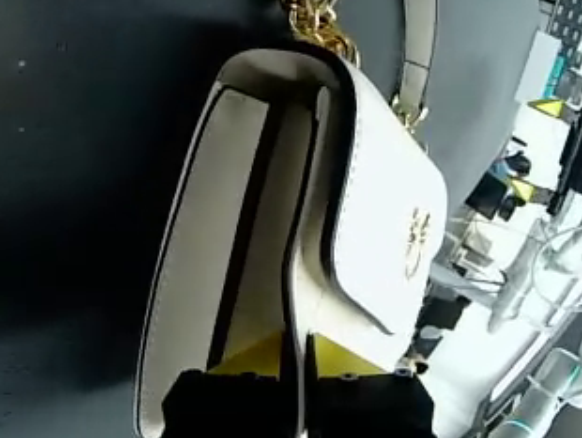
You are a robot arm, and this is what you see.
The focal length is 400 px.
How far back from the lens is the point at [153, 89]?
10.1 centimeters
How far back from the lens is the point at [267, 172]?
11.3 centimeters
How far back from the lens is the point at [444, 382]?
501.4 centimeters
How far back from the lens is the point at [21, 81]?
6.9 centimeters
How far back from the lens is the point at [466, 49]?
35.6 centimeters
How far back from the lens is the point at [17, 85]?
6.8 centimeters
